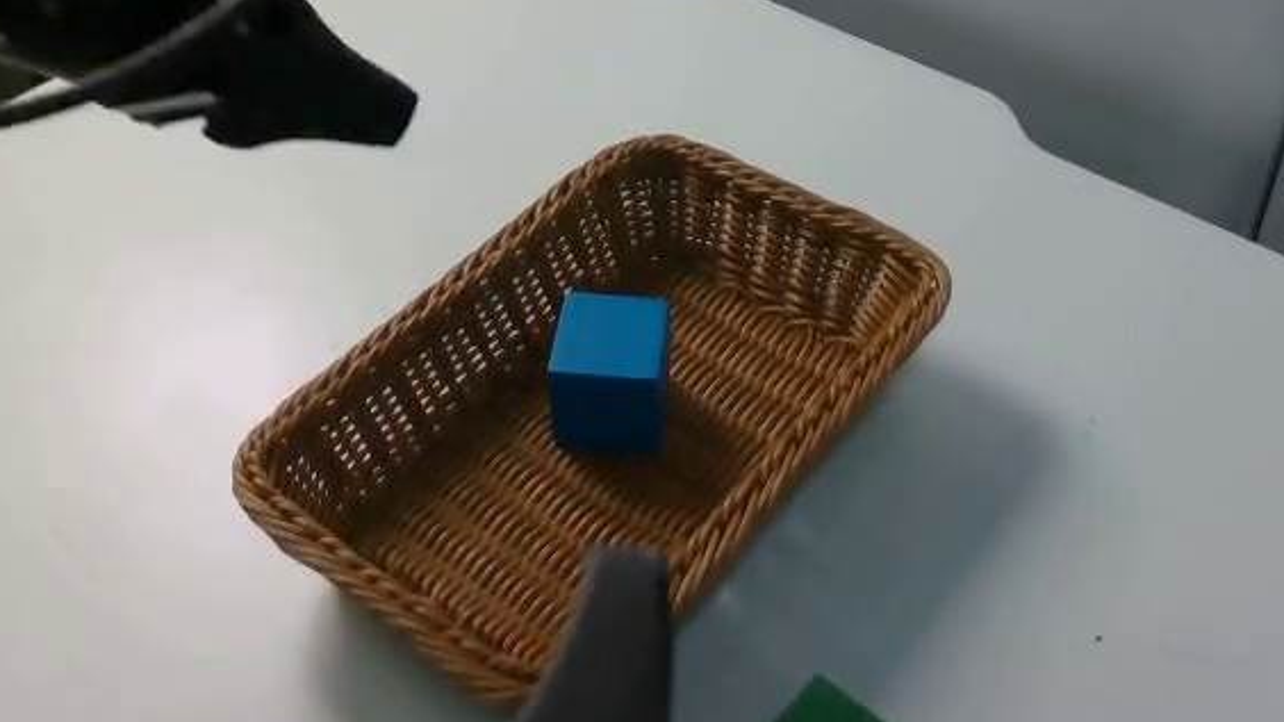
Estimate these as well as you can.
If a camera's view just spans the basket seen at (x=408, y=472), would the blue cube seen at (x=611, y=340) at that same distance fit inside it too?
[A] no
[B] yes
[B] yes
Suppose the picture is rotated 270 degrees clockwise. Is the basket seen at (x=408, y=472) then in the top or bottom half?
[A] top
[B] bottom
[B] bottom
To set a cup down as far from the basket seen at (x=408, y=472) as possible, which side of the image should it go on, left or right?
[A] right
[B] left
[A] right
